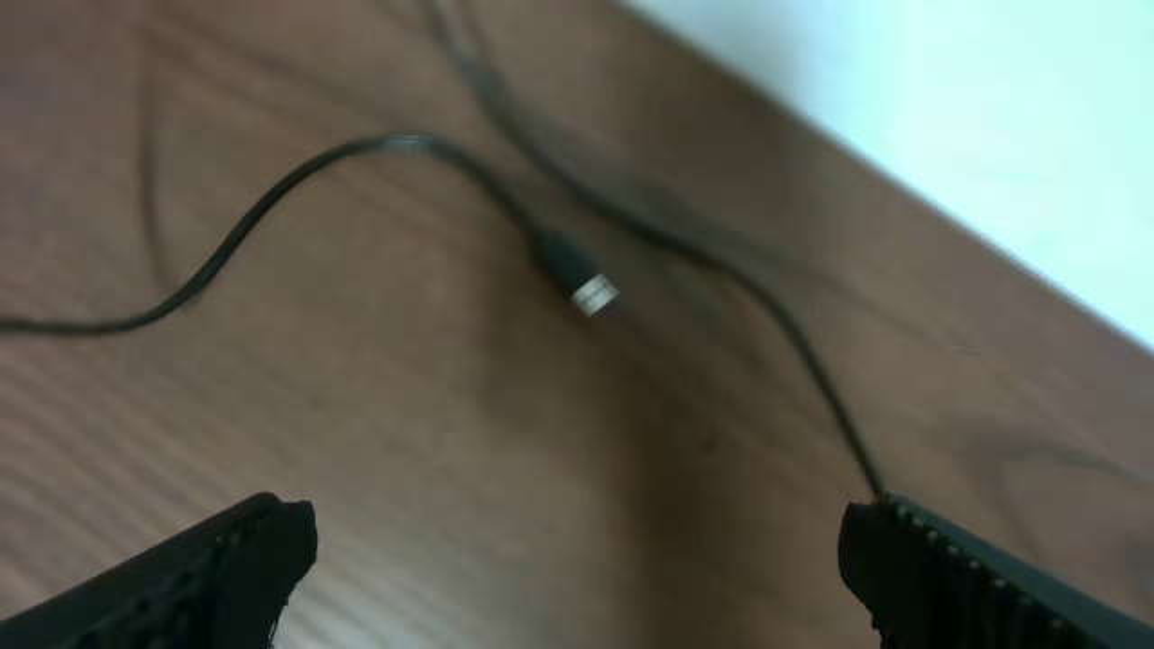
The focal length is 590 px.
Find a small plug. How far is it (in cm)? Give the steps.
Position in the image: (570, 267)
Endpoints: (542, 232), (604, 307)
Span in the image = √((604 - 542)² + (307 - 232)²) = 97 px
Real span ≈ 4.4 cm
Depth = focal length · real span / span in the image = 590 · 4.4 / 97 = 26.8 cm
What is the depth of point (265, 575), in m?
0.085
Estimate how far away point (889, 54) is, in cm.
24.2
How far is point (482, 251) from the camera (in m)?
0.258
